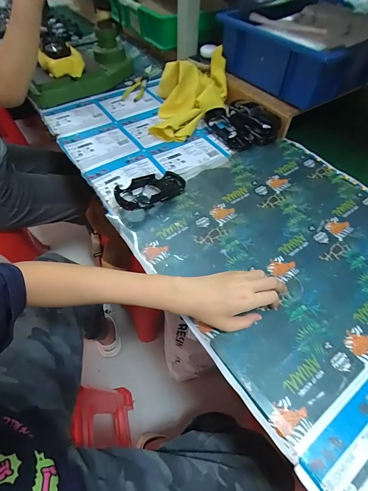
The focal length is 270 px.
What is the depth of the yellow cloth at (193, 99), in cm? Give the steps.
Edges: (221, 45), (151, 134)
True size ≈ 27.1 cm
Size in the image = √((221 − 151)² + (134 − 45)²) = 113 px
Depth = focal length × true size ÷ size in the image = 270 × 27.1 ÷ 113 = 64.8 cm
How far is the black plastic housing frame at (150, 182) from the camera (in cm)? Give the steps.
Edges: (116, 201), (185, 181)
True size ≈ 13.1 cm
Size in the image = √((185 − 116)² + (201 − 181)²) = 72 px
Depth = focal length × true size ÷ size in the image = 270 × 13.1 ÷ 72 = 49.1 cm
